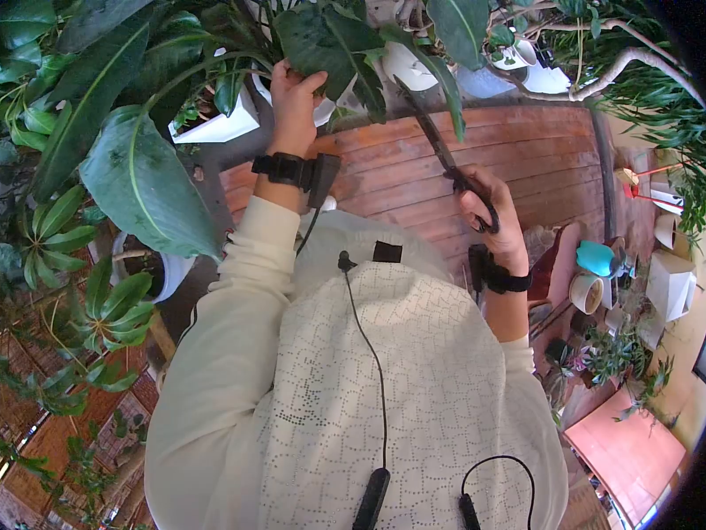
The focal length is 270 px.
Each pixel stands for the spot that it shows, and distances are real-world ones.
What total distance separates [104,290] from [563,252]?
1.595 meters

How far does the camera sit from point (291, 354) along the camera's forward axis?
191 mm

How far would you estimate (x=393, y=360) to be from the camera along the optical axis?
22.2 cm

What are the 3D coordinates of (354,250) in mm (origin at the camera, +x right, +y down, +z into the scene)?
(2, -19, 370)

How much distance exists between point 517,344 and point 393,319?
0.227 metres

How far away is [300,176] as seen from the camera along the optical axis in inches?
12.15

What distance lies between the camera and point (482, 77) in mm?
1011

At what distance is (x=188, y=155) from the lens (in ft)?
3.957

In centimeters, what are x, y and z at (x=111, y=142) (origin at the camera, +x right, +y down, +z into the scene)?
(-27.8, -14.8, 19.7)

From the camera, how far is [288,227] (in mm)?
325

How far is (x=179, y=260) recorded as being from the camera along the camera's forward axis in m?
1.059

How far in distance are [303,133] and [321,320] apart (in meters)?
0.210

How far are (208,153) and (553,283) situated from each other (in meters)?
1.837

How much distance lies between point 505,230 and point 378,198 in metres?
1.070

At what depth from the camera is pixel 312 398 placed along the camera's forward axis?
16.8 centimetres

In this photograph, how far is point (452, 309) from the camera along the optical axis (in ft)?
1.010

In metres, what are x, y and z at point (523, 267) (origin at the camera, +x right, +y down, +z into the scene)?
(0.228, 0.003, 0.310)
